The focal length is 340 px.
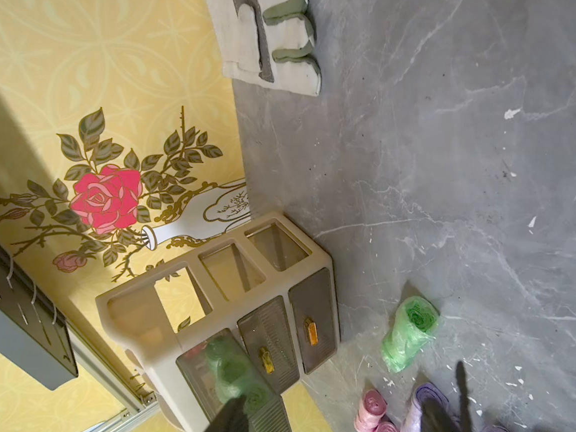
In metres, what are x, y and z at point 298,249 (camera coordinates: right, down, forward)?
(0.020, 0.048, 0.505)

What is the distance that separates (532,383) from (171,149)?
58.6cm

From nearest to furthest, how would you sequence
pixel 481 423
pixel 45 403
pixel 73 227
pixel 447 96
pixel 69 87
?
pixel 447 96 < pixel 481 423 < pixel 69 87 < pixel 73 227 < pixel 45 403

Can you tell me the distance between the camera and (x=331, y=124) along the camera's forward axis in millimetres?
359

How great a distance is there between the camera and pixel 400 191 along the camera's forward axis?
0.993ft

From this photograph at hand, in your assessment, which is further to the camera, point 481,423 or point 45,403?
point 45,403

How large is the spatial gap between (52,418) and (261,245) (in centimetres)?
71.4

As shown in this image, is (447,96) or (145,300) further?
(145,300)

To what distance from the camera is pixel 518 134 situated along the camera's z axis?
193 millimetres

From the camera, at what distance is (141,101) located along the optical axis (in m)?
0.545

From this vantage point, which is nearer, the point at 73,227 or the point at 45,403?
the point at 73,227

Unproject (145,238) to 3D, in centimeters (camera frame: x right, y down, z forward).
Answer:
(-27.3, 4.3, 69.4)

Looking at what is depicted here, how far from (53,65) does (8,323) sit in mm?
305

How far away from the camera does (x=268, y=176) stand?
1.881ft

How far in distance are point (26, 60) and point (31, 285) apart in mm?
315

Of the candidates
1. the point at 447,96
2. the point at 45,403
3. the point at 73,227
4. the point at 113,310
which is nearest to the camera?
the point at 447,96

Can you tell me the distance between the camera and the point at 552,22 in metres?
0.161

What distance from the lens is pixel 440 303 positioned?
1.021 ft

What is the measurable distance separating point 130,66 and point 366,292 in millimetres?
441

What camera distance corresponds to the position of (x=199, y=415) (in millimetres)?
450

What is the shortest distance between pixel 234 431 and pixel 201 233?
69.3 cm

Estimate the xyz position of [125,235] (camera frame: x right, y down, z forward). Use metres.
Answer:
(-0.298, 0.035, 0.667)

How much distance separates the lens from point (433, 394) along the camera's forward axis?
0.370 m
